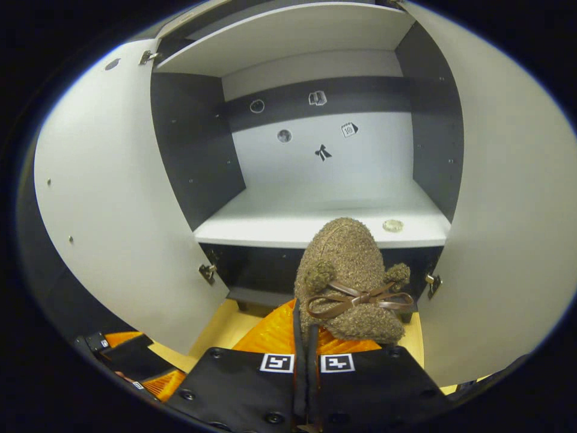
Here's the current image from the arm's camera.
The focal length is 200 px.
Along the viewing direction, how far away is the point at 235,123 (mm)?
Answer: Close to 490 mm.
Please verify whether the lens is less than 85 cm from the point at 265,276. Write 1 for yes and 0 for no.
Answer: 1
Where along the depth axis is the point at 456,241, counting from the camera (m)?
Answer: The point at 456,241 sits about 0.179 m away.
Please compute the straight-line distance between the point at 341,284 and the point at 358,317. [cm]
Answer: Somewhere around 2.9 cm.
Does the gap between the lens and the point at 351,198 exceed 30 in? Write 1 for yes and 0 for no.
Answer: 0
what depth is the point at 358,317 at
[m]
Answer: The depth is 0.088 m.
